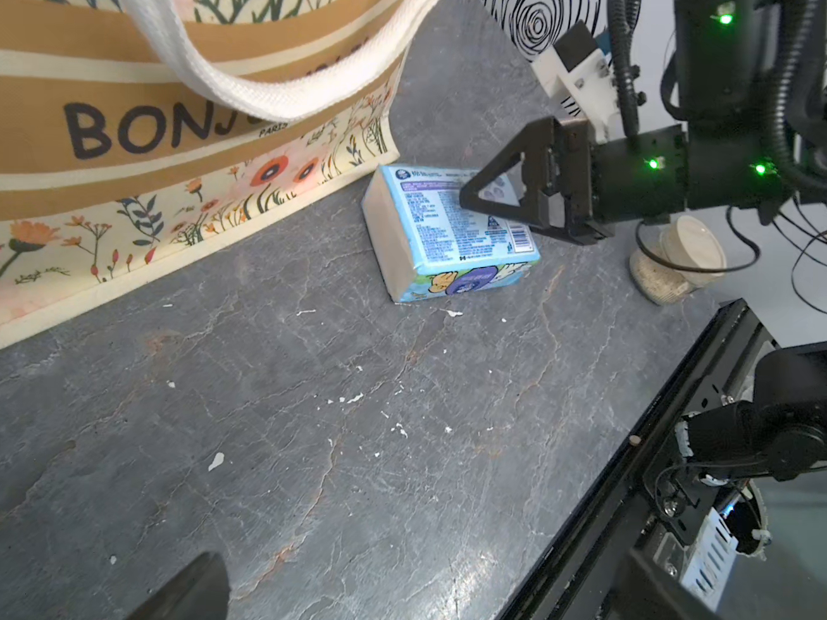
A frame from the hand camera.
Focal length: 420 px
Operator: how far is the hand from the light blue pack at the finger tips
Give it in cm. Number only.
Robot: 26.6
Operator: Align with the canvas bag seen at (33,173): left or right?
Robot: left
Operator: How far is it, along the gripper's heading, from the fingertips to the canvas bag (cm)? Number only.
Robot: 12.4
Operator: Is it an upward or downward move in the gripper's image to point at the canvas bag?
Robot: up
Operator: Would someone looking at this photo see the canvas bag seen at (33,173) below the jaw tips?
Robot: no
